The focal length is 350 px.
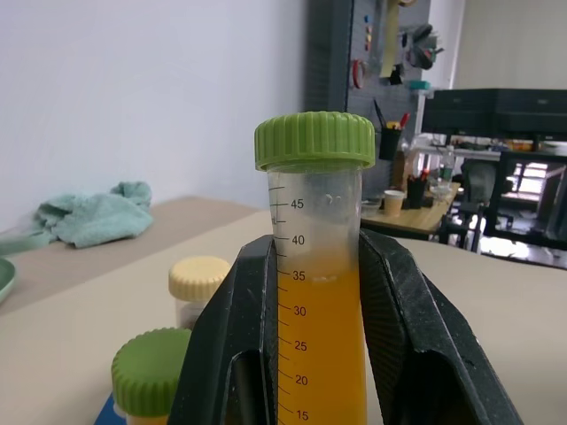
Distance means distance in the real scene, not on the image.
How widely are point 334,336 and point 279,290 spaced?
0.75 inches

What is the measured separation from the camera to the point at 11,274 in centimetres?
36.7

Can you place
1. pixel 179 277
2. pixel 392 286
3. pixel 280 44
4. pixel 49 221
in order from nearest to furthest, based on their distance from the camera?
pixel 392 286
pixel 179 277
pixel 49 221
pixel 280 44

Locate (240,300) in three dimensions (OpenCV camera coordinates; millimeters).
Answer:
(-8, 17, 69)

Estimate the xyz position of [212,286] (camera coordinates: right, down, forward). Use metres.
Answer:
(-0.036, 0.037, 0.178)

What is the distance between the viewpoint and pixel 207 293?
6.97 inches

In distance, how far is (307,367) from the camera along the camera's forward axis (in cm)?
9.4

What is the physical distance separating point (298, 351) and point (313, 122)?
0.199ft

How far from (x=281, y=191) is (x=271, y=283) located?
0.024 metres

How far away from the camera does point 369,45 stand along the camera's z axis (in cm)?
115.4

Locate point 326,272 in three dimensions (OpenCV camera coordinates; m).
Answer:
(0.012, 0.015, 0.090)

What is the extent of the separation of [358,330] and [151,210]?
661mm

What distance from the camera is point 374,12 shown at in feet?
3.700

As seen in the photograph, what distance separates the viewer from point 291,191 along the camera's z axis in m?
0.089

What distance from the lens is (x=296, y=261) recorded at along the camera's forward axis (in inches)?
3.63

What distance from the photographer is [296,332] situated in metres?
0.094

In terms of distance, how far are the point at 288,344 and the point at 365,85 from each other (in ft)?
4.010

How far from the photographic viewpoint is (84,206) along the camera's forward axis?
21.54 inches

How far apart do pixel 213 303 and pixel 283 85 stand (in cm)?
103.6

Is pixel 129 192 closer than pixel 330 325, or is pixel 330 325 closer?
pixel 330 325

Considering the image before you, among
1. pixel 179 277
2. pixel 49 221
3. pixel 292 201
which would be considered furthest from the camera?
pixel 49 221

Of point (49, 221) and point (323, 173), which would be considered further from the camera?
point (49, 221)

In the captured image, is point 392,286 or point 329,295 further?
point 329,295
